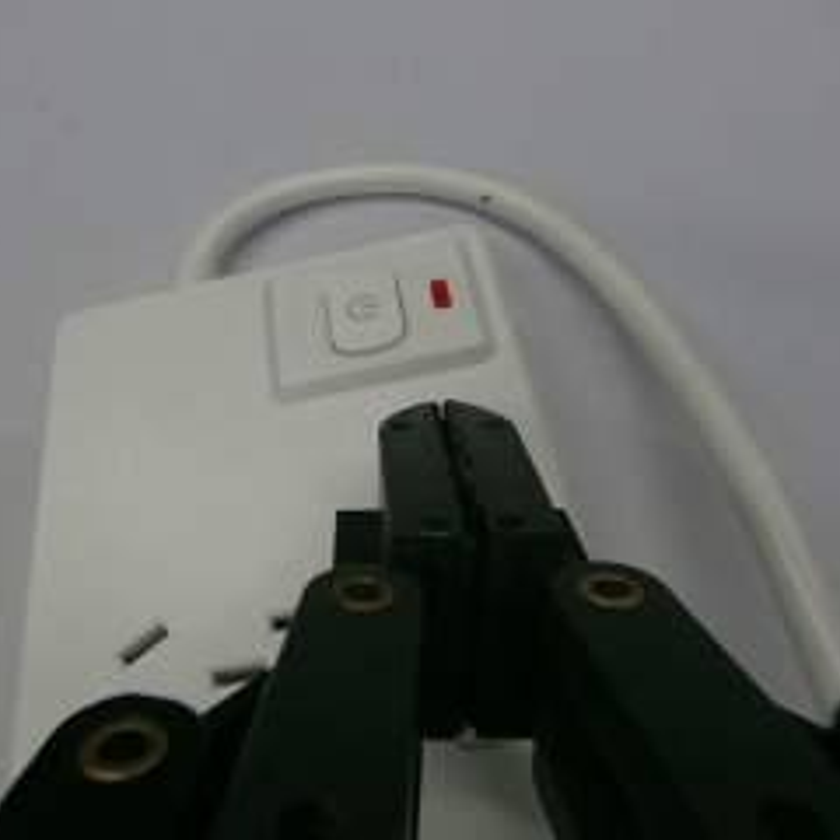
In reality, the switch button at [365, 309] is 13 mm wide.
